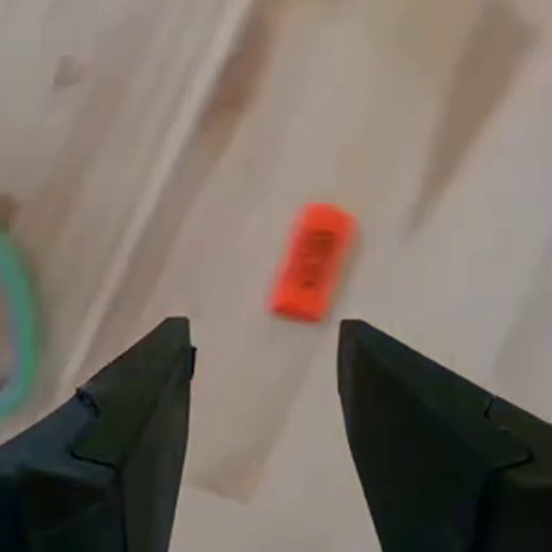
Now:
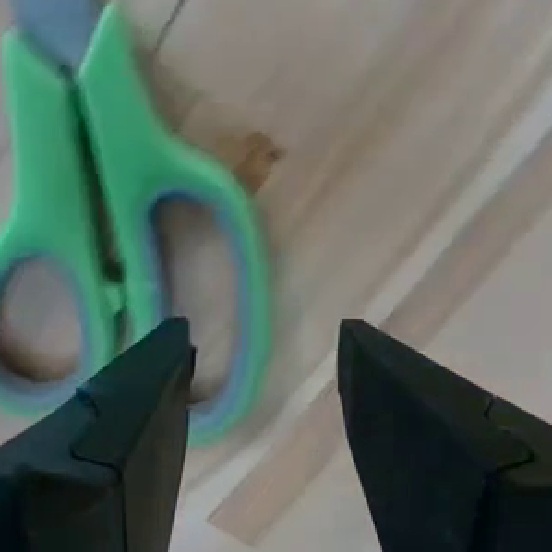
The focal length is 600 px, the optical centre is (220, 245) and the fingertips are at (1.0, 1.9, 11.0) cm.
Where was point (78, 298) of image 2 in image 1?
out of view
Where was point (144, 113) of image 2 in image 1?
out of view
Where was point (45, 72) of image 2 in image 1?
out of view
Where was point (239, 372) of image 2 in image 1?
[17, 362]
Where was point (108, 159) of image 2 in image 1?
out of view
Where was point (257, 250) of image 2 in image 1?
[19, 269]
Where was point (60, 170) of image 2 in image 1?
out of view
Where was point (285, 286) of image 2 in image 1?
[40, 291]
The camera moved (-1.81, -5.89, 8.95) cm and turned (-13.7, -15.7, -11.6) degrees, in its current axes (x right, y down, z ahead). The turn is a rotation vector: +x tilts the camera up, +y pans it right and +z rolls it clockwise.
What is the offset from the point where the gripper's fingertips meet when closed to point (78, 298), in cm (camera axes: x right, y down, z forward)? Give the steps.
Match in image 1: out of view, so can't triangulate
Depth by eye ≈ 15.2 cm
Right of the camera = (x - centre x) * depth / focal length = (78 - 220) * 15.2 / 600 = -3.6 cm
Down from the camera = (y - centre y) * depth / focal length = (298 - 245) * 15.2 / 600 = 1.3 cm
Offset = (right, down, depth) - fingertips = (-3.6, 1.3, 15.2) - (1.0, 1.9, 11.0) = (-4.6, -0.6, 4.2) cm
Would the fingertips close on that exact spot? no
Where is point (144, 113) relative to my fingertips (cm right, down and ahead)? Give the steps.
Match in image 1: out of view, so can't triangulate
Depth by eye ≈ 13.2 cm
Right of the camera = (x - centre x) * depth / focal length = (144 - 220) * 13.2 / 600 = -1.7 cm
Down from the camera = (y - centre y) * depth / focal length = (113 - 245) * 13.2 / 600 = -2.9 cm
Offset = (right, down, depth) - fingertips = (-1.7, -2.9, 13.2) - (1.0, 1.9, 11.0) = (-2.7, -4.8, 2.2) cm
Would the fingertips close on that exact spot? no
